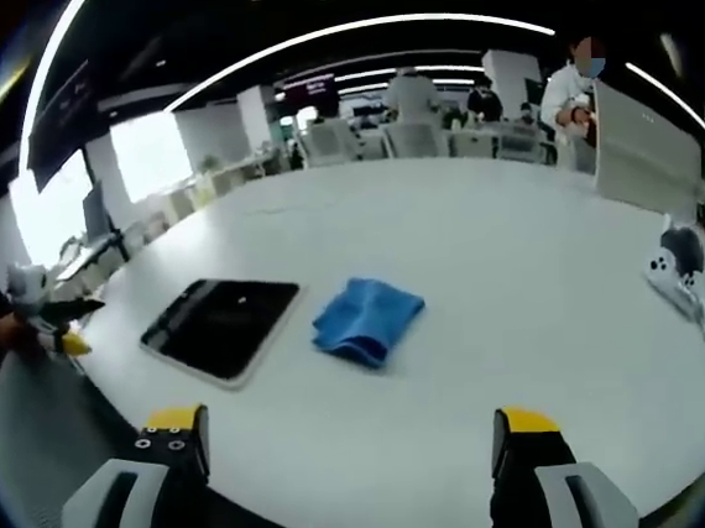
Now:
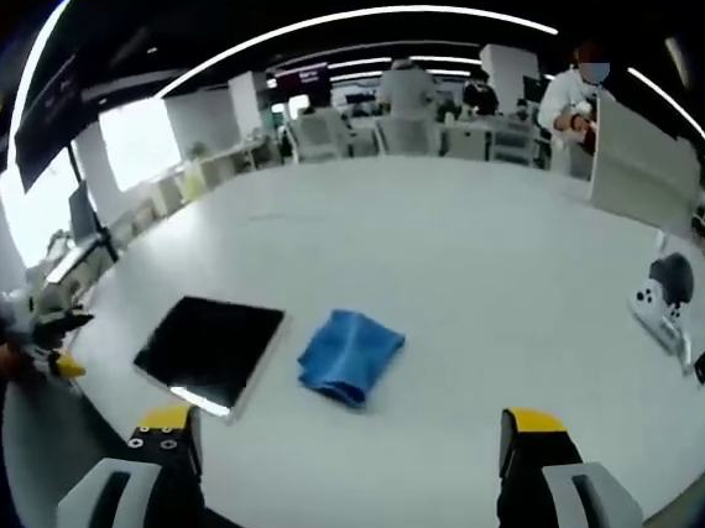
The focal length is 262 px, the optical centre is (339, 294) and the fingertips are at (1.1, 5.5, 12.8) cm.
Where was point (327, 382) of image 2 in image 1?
[345, 339]
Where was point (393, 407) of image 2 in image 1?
[413, 370]
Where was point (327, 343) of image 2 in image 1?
[342, 309]
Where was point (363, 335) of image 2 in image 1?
[381, 298]
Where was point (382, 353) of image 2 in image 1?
[401, 316]
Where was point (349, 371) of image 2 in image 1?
[369, 328]
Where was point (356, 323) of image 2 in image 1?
[373, 289]
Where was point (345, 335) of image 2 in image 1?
[360, 303]
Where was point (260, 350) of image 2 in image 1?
[273, 320]
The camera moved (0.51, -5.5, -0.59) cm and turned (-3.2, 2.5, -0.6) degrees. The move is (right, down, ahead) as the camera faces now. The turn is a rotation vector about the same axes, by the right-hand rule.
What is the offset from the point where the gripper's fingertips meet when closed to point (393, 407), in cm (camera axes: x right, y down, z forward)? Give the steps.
In image 1: (413, 370)
Lens distortion: too large to triangulate
Depth by eye ≈ 22.5 cm
Right of the camera ≈ 5.1 cm
Down from the camera ≈ 10.6 cm
From the fingertips = (right, down, depth) − fingertips = (5.1, 10.6, 22.5) − (1.1, 5.5, 12.8) = (4.0, 5.1, 9.7) cm
Between the fingers? no
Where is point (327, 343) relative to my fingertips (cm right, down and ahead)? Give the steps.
In image 1: (342, 309)
Lens distortion: small
With the camera's turn undone = (342, 309) rotated by (3.2, -2.5, 0.6) degrees = (330, 294)
Disparity in y = 294 − 343 = -49 px
Pixels from centre = 294 − 294 = 0 px
Depth = (focal length × move down − pixels from centre × move ahead) ÷ disparity = (262 × (-5.5) − 0 × (-0.59)) ÷ (-49) = (-1441 − 0) ÷ (-49) = -1441 ÷ (-49) = 29.4 cm
Right of the camera = (x − centre x) × depth ÷ focal length = (327 − 339) × 29.4 ÷ 262 = -1.3 cm
Down from the camera = (y − centre y) × depth ÷ focal length = (343 − 294) × 29.4 ÷ 262 = 5.5 cm
From the fingertips = (right, down, depth) − fingertips = (-1.3, 5.5, 29.4) − (1.1, 5.5, 12.8) = (-2.4, 0.0, 16.6) cm
Between the fingers? no
